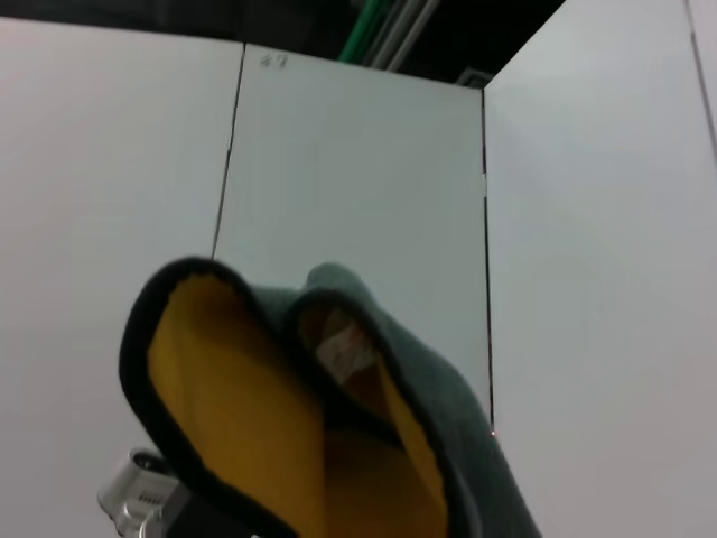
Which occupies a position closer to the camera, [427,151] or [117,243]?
[117,243]

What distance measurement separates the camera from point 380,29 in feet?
7.230

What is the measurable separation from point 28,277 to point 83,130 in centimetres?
21.6

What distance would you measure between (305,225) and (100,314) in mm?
296

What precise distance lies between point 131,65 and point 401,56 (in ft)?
4.878

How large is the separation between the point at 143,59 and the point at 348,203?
35.6cm

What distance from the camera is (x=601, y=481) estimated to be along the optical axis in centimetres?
74.8

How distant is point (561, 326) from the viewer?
2.824ft

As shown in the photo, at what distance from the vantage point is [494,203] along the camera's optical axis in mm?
1061

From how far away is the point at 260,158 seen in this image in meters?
0.983

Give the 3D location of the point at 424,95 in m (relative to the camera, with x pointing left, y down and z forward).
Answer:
(-0.095, -0.287, 1.115)

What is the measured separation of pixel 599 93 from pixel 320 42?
1.720 metres

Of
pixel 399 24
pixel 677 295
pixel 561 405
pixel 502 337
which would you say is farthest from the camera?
pixel 399 24

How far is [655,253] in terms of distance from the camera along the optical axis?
28.66 inches

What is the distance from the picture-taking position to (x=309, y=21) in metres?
2.400

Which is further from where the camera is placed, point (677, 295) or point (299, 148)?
point (299, 148)

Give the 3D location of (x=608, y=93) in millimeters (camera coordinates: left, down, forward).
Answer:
(-298, -218, 841)

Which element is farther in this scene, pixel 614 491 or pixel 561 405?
pixel 561 405

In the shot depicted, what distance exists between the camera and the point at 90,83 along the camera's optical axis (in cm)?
94.2

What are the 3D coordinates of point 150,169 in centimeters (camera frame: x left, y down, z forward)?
(29.2, -13.7, 92.7)

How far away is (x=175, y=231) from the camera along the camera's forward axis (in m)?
0.907

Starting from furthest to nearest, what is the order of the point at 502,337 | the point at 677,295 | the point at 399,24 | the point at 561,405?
the point at 399,24, the point at 502,337, the point at 561,405, the point at 677,295

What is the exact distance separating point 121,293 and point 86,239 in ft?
0.275
